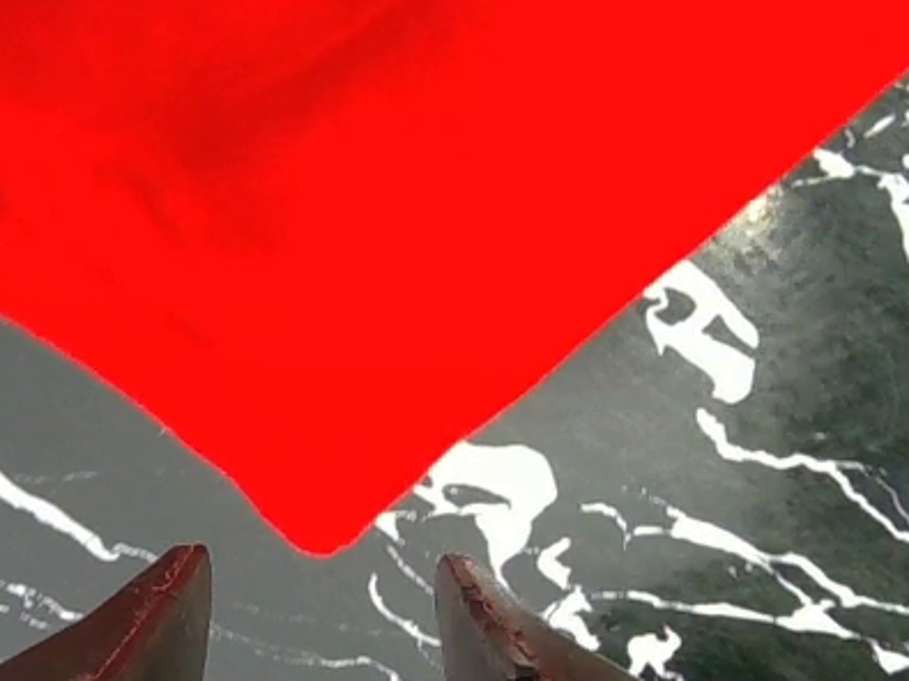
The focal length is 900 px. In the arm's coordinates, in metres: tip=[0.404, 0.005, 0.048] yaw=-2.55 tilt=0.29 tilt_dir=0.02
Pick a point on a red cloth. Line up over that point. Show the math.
Red cloth: pixel (318, 166)
Going straight down, the gripper lands at: (365, 451)
Error right in the image ~ -0.009 m
Error up in the image ~ 0.057 m
Image right, in the arm's axes = (cos(yaw), sin(yaw)) = (cos(-2.55), sin(-2.55)) = (-0.830, -0.558)
Image up, in the arm's axes = (-sin(yaw), cos(yaw)) = (0.558, -0.830)
Move = error right * image right + error up * image up = -0.009 * (-0.830, -0.558) + 0.057 * (0.558, -0.830) = (0.039, -0.042) m
Goal = tip + move = (0.404, 0.005) + (0.039, -0.042) = (0.443, -0.037) m
Length of the move = sqrt(0.039**2 + (-0.042)**2) = 0.057 m
Lined up before the move (within 0.02 m)? 0.057 >= 0.02, so no
